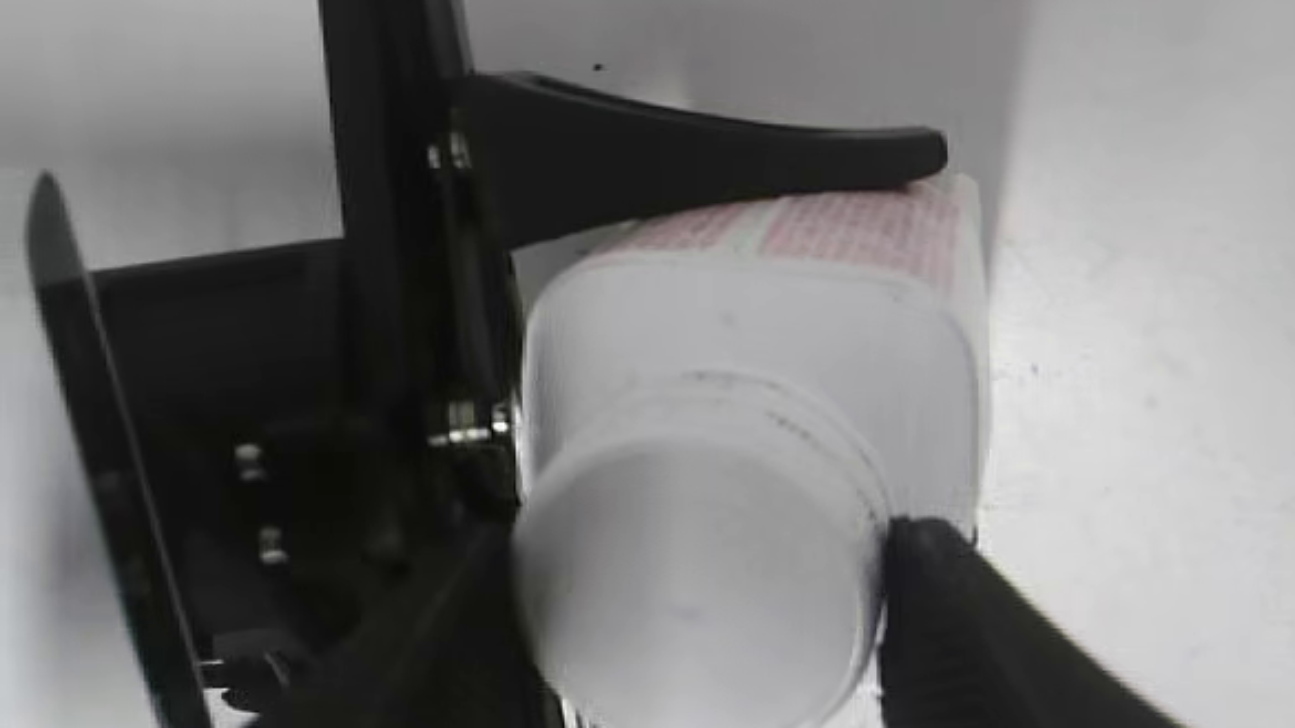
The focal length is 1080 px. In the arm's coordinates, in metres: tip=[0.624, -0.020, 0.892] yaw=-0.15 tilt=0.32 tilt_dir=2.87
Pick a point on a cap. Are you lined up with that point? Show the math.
Cap: pixel (691, 598)
Spot straight below the gripper: (702, 602)
Offset right in the image ≈ 0.003 m
Offset up in the image ≈ 0.009 m
Image right, in the arm's axes = (cos(yaw), sin(yaw)) = (cos(-0.15), sin(-0.15)) = (0.989, -0.149)
Image up, in the arm's axes = (-sin(yaw), cos(yaw)) = (0.149, 0.989)
Move = offset right · image right + offset up · image up = 0.003 · (0.989, -0.149) + 0.009 · (0.149, 0.989) = (0.004, 0.008) m
Target = tip + move = (0.624, -0.020) + (0.004, 0.008) = (0.628, -0.012) m
Distance to move = √(0.004² + 0.008²) = 0.009 m
Lined up (within 0.02 m)? 0.009 < 0.02, so yes
